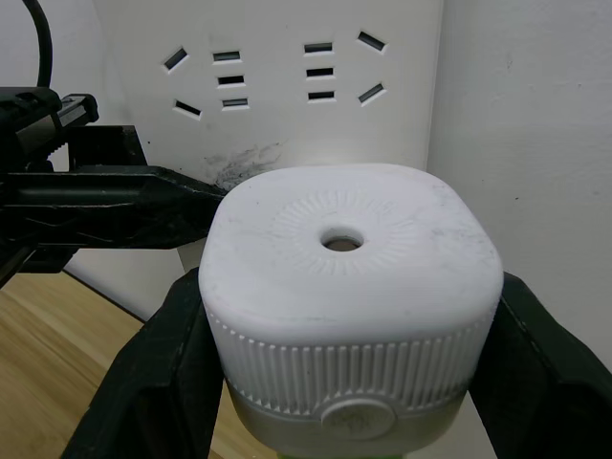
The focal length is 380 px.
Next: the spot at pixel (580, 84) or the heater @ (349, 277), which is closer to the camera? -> The heater @ (349, 277) is closest.
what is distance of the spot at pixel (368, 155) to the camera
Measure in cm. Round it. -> Looks like 10 centimetres.
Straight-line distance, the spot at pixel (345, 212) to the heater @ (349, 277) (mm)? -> It's about 20 millimetres.
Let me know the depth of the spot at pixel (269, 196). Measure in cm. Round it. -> I'd estimate 9 centimetres.
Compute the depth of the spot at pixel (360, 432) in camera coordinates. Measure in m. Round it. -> Close to 0.07 metres.
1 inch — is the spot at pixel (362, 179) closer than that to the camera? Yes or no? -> no
